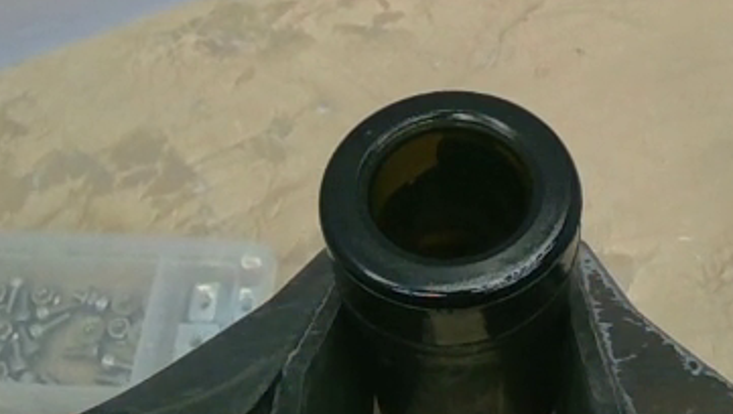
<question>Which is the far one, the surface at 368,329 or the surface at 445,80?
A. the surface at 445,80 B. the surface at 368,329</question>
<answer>A</answer>
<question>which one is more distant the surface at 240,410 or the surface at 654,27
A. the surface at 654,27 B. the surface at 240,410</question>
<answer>A</answer>
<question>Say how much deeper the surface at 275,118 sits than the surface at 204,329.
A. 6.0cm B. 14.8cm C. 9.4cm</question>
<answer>C</answer>
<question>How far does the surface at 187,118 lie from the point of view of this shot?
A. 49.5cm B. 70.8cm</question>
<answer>A</answer>
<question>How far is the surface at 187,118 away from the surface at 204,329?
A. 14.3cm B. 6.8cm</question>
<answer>A</answer>
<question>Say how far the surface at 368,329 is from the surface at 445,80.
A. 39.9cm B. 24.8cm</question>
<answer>A</answer>
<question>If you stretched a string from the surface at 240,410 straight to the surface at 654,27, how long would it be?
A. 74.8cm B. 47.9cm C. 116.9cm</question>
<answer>B</answer>
